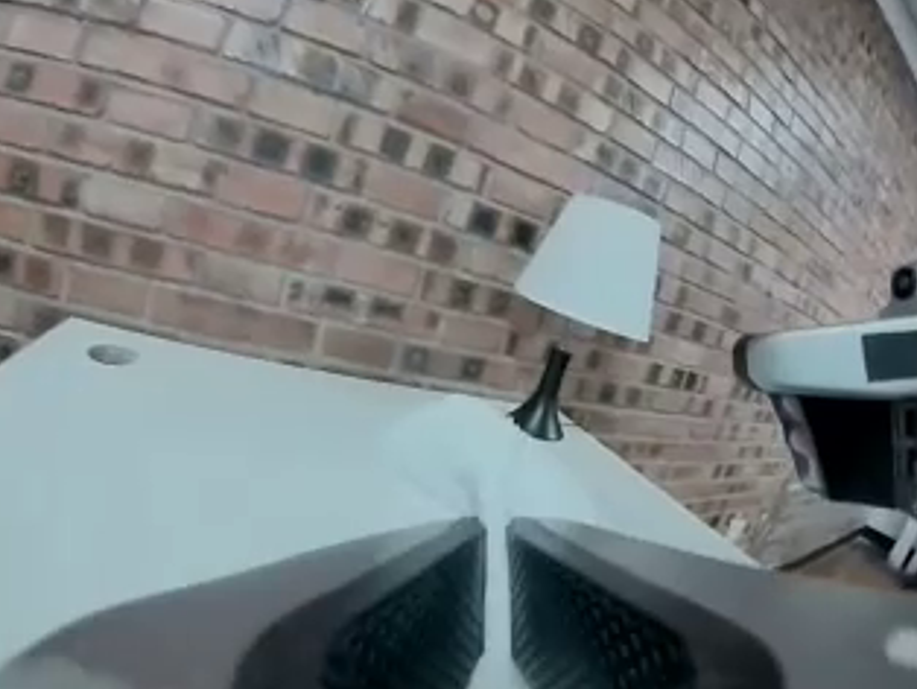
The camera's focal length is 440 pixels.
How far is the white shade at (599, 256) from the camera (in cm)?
60.5
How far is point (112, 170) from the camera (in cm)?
46.2
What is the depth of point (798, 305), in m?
1.134
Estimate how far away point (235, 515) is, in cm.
28.6
